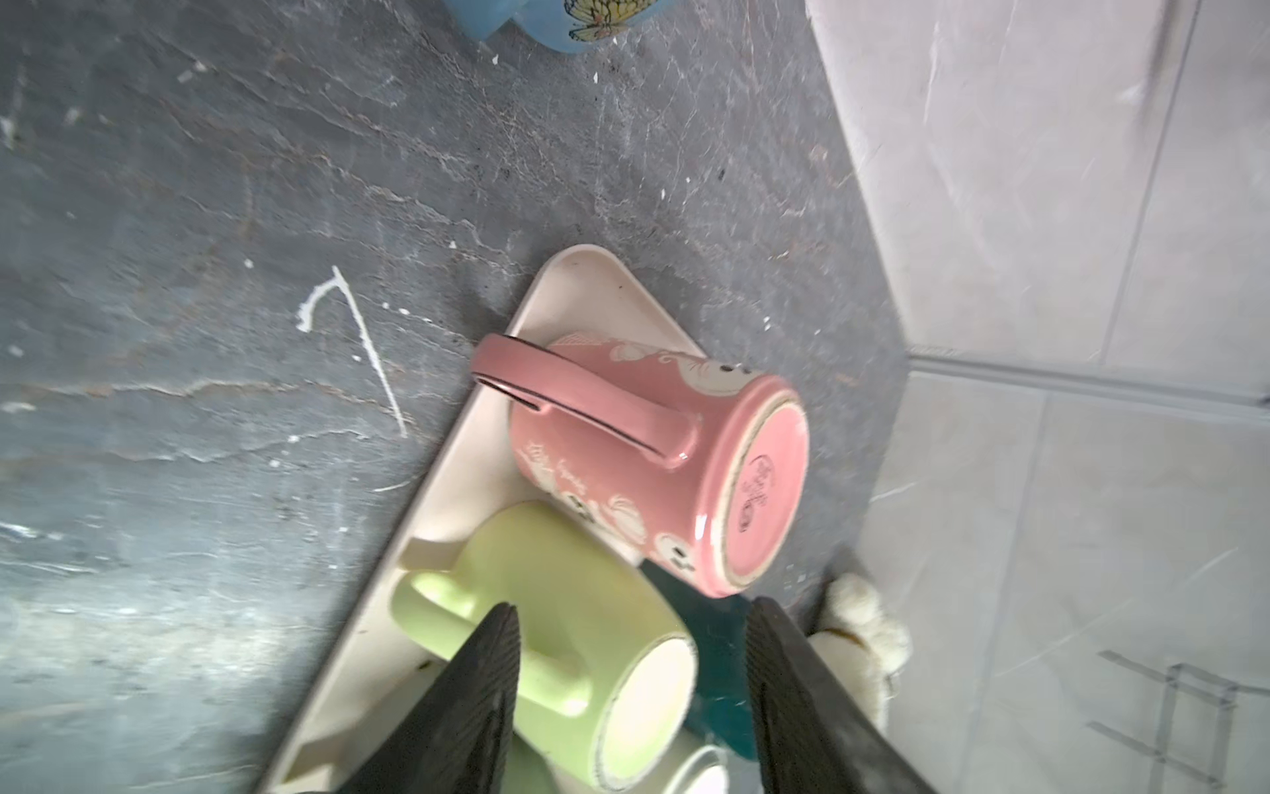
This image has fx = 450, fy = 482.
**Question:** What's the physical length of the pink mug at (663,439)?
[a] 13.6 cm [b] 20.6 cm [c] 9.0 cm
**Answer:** [a] 13.6 cm

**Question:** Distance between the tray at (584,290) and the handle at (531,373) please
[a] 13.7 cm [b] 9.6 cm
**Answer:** [b] 9.6 cm

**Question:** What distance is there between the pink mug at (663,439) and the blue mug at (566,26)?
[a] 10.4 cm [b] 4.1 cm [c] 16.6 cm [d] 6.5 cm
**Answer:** [c] 16.6 cm

